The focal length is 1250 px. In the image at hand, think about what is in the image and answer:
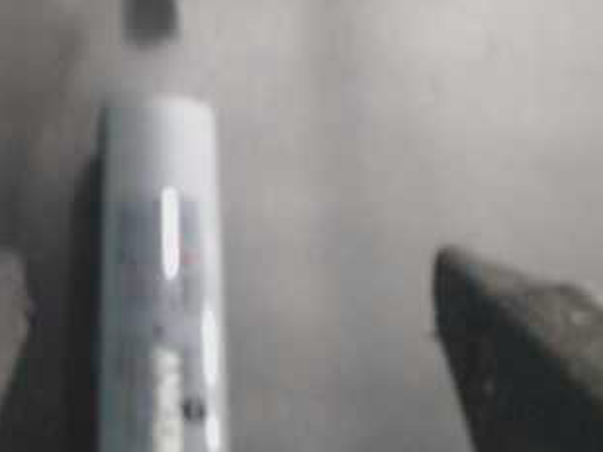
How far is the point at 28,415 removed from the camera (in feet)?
0.659

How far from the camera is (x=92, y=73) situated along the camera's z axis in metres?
0.224

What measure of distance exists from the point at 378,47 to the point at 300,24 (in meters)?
0.016

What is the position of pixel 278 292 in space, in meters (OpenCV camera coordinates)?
(-0.004, 0.011, 0.215)

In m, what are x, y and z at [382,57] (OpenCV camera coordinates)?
(0.015, -0.032, 0.238)

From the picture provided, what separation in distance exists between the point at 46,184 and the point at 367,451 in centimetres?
7.1

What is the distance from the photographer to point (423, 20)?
0.242 metres

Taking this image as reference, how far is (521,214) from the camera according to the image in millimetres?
231

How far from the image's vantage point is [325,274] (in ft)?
0.716

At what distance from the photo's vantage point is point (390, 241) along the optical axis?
0.223 m

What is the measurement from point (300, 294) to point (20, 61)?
0.065 m

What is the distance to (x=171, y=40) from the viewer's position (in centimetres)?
23.0

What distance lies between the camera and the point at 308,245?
0.220 metres

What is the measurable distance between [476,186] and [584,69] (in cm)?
3.5

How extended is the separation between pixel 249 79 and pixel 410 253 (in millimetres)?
44

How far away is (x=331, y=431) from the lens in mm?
208

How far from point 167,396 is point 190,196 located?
3.2 cm

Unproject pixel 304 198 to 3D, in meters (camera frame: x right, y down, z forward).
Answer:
(0.001, -0.005, 0.224)
